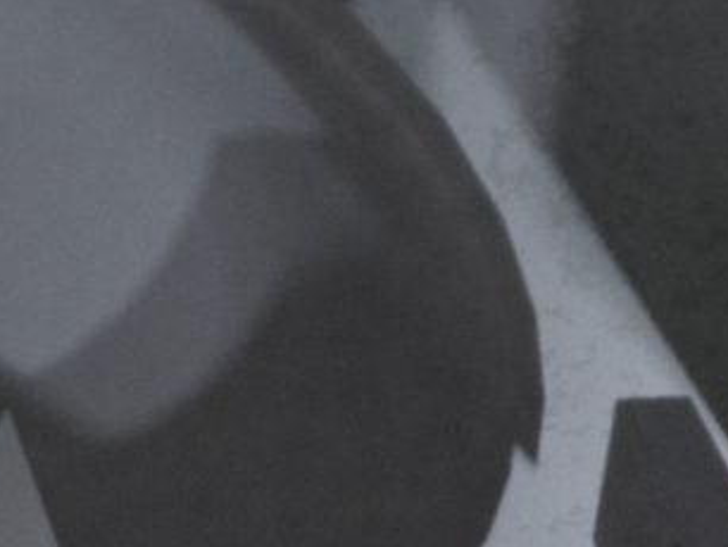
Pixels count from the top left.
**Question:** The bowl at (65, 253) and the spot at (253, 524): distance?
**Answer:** 52 mm

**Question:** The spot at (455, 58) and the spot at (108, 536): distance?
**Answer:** 97 mm

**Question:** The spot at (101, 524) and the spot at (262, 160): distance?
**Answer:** 73 mm

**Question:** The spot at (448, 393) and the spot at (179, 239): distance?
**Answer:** 44 mm

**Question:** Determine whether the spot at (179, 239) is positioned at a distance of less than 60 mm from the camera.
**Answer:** no

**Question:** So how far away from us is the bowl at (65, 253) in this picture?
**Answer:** 131 mm

